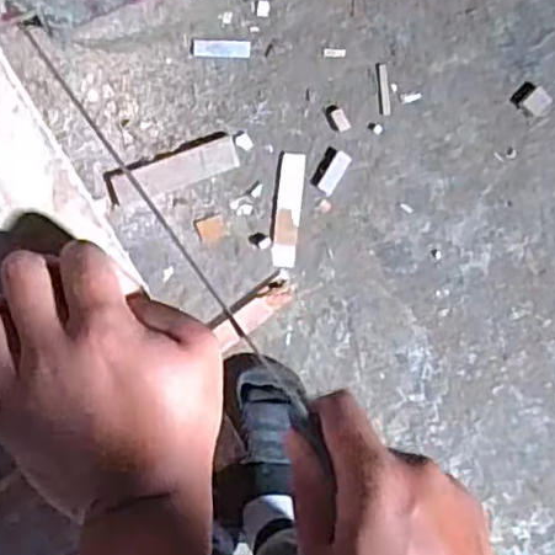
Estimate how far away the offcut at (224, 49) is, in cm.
104.7
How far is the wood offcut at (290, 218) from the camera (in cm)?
107.7
